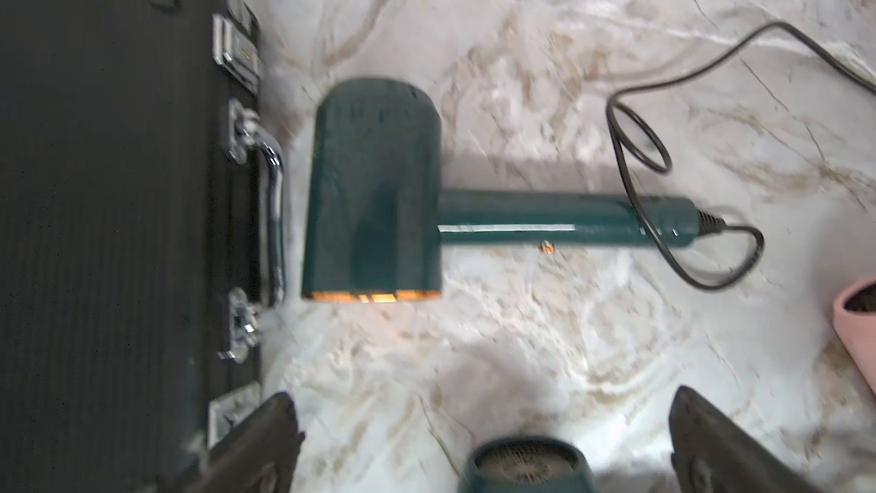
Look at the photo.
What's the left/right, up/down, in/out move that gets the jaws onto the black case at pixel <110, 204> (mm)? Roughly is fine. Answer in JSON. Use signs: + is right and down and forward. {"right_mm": -186, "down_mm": -2, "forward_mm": 101}
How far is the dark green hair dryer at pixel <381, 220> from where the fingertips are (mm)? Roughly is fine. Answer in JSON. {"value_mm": 116}
